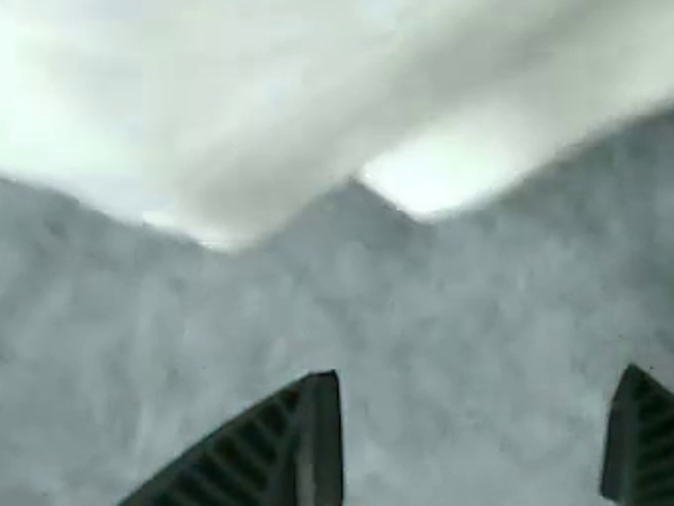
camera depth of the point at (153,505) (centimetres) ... 10.2
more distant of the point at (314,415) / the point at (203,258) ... point at (203,258)
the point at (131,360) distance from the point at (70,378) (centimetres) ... 1.4
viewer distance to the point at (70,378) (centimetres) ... 18.8
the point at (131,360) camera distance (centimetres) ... 18.5
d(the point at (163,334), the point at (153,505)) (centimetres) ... 8.3
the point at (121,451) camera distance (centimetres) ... 19.3
